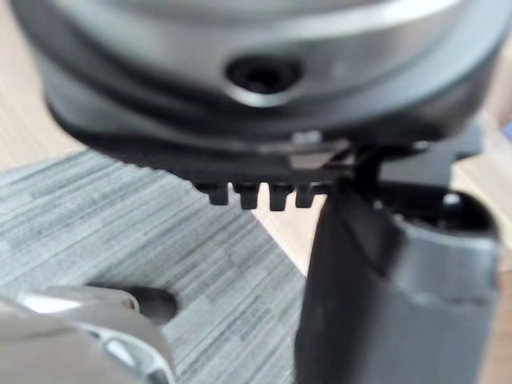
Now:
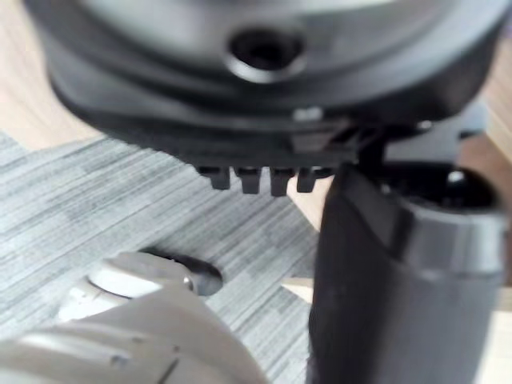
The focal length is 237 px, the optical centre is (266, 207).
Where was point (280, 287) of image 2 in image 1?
[242, 311]
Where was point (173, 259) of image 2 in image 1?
[121, 289]
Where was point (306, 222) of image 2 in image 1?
[269, 240]
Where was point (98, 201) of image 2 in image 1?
[44, 227]
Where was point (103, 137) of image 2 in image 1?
[57, 160]
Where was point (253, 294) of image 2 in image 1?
[211, 321]
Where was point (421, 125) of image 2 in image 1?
moved
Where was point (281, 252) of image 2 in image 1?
[243, 272]
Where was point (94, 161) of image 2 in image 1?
[42, 186]
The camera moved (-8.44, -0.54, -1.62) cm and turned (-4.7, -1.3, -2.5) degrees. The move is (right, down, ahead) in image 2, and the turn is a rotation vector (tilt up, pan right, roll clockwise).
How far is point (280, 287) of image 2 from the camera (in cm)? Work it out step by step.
Same point in image 1: (242, 311)
Lens distortion: small
Corrected for the turn = (242, 311) rotated by (4.7, 1.3, 2.5) degrees = (244, 287)
Parallax in x = 244 - 280 = -36 px
Pixels from centre = 244 - 266 = -22 px
Depth = (focal length × move right - pixels from centre × move ahead) / parallax = (237 × (-8.44) - (-22) × (-1.62)) / (-36) = (-2000.28 - 35.64) / (-36) = -2035.92 / (-36) = 56.6 cm
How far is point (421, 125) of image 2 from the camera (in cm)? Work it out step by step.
Same point in image 1: it moved, so can't triangulate
Estimated depth ≈ 5.4 cm
